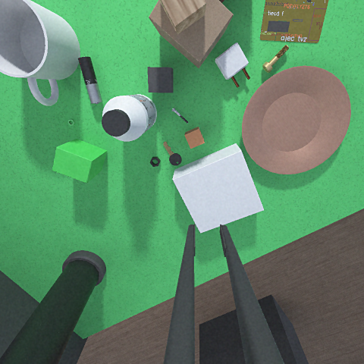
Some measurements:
For pointing straight at the cube seen at (183, 12), is the needed shift up or down in the camera frame?
A. up B. down
A. up
The key seen at (172, 155), relative to the gripper: left side or right side?
A. right B. left
B. left
Range to the bolt seen at (179, 115)?
A. 21.7 cm B. 37.2 cm C. 7.4 cm D. 12.7 cm
B. 37.2 cm
Tool tip moves 10 cm along its heading. Still short of the box seen at (217, 188) afterwards?
A. No B. Yes
B. Yes
tcp to the bottle seen at (128, 117) along the approach axis, how far
A. 30.4 cm B. 15.2 cm
B. 15.2 cm
If the end effector travels 11 cm straight along where it's pointed, does it stop short of the block seen at (194, 137)?
A. Yes B. No
A. Yes
What advance is still needed to bring the fingertips level with the key seen at (172, 155)?
A. 26.5 cm B. 43.1 cm C. 16.3 cm
A. 26.5 cm
Verify: TCP axis passes within 3 cm of the block seen at (194, 137).
A. Yes B. No
A. Yes
